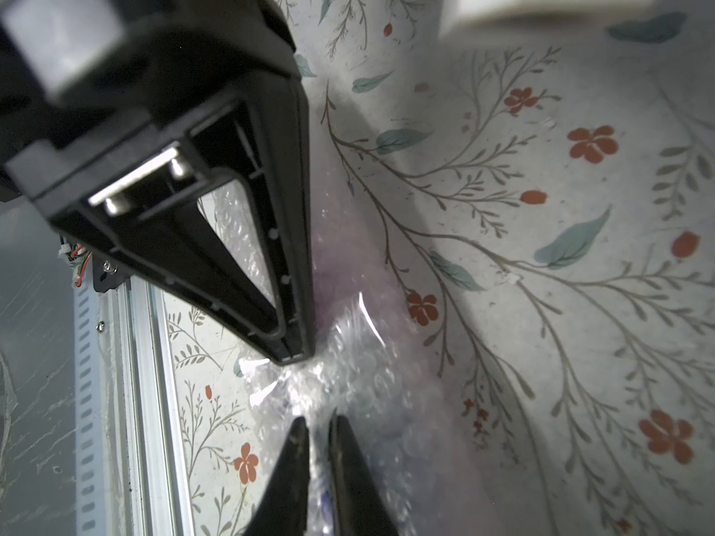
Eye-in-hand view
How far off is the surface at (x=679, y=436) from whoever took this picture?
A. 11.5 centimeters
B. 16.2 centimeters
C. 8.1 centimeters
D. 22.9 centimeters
A
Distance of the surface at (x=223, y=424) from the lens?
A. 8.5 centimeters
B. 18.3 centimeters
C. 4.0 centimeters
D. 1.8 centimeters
B
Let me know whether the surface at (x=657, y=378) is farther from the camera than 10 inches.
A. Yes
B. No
B
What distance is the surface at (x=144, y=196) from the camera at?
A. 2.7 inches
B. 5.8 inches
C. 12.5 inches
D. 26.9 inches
A
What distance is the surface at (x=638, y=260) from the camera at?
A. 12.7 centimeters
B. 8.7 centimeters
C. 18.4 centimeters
A
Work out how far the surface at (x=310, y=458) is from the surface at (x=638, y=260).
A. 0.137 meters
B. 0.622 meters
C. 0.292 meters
A
